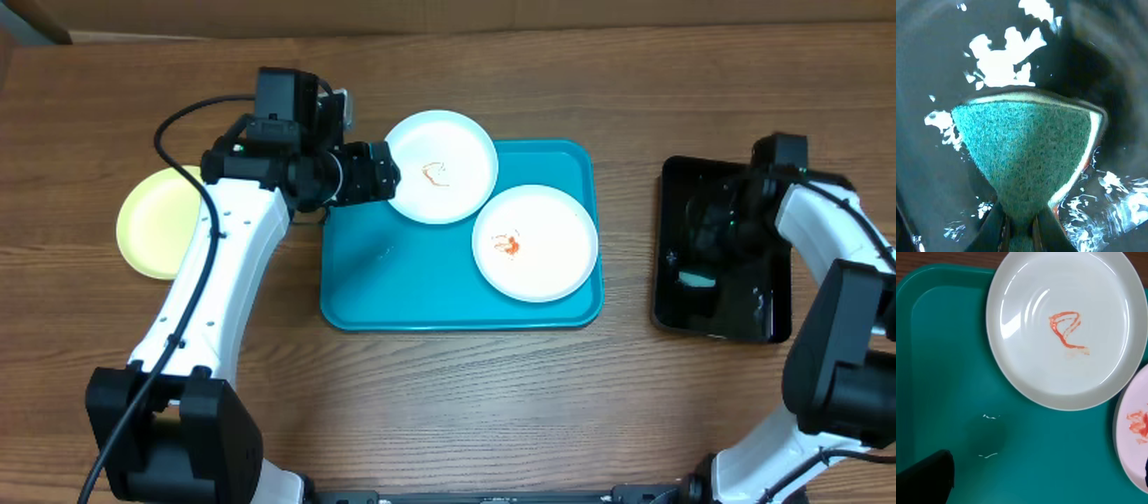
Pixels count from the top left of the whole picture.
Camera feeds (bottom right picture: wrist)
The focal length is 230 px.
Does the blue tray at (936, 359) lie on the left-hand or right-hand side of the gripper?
left

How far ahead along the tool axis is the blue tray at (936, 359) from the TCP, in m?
approximately 0.139 meters

